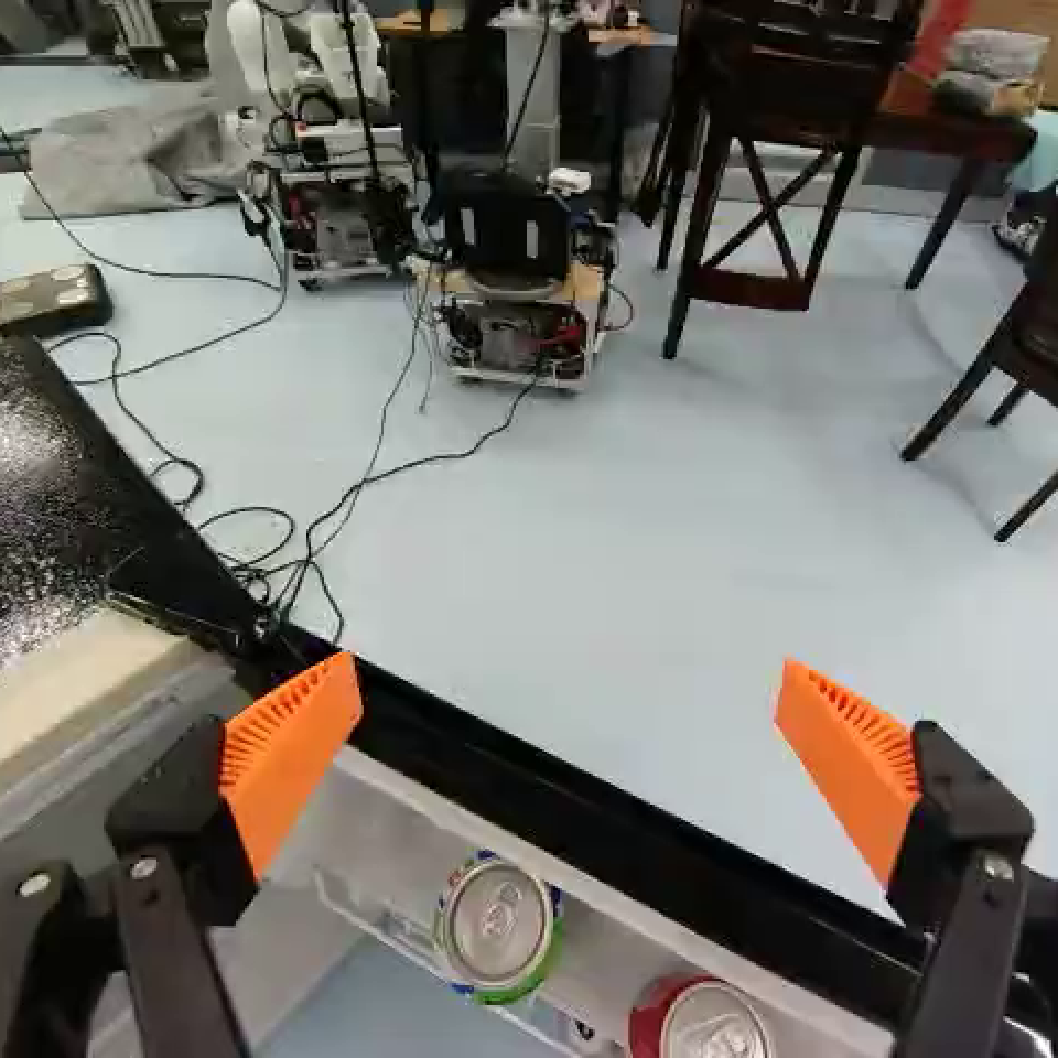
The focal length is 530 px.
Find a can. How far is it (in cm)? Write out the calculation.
Position in the image: (497, 915)
Opposite edges: (439, 904), (552, 961)
Span in pixels = sqrt((552 - 439)**2 + (961 - 904)**2) = 127 px
True span ~ 5.9 cm
Distance = focal length * true span / span in pixels = 530 * 5.9 / 127 = 24.6 cm
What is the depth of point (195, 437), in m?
1.561
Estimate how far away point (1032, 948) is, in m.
0.101
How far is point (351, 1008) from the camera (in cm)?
76.9
